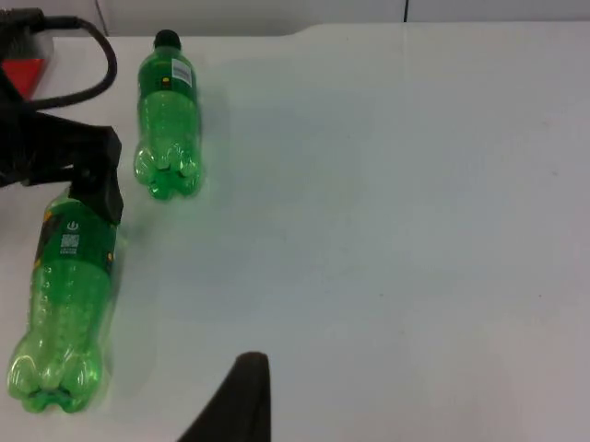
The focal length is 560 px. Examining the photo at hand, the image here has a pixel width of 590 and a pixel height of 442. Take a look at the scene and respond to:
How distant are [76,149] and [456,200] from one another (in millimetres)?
339

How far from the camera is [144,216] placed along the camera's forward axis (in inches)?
21.03

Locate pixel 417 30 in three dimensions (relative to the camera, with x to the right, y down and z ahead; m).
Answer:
(0.157, -0.264, 0.723)

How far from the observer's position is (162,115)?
54.2 cm

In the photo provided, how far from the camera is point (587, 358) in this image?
426 millimetres

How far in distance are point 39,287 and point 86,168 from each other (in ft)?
0.332

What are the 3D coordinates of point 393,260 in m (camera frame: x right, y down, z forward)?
(0.087, 0.020, 0.491)

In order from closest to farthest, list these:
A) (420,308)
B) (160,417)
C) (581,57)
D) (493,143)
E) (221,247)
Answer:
1. (160,417)
2. (420,308)
3. (221,247)
4. (493,143)
5. (581,57)

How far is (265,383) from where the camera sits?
10.2 centimetres

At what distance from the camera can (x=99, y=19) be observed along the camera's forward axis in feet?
2.453

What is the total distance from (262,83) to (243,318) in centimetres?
32.2

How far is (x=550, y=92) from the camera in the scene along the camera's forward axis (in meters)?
0.634

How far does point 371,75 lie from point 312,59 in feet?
0.255

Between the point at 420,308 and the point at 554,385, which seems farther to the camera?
the point at 420,308

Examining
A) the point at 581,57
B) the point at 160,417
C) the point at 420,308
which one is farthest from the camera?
the point at 581,57

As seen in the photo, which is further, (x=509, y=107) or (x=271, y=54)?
(x=271, y=54)

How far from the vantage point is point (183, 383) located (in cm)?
42.4

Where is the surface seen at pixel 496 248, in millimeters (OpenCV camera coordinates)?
(178, 10, 496)

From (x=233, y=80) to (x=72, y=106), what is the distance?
0.612 ft

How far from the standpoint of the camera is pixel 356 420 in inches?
15.78

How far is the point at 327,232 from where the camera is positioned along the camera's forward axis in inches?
20.24

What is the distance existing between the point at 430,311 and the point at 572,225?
0.167 metres

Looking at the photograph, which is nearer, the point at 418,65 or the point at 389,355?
the point at 389,355
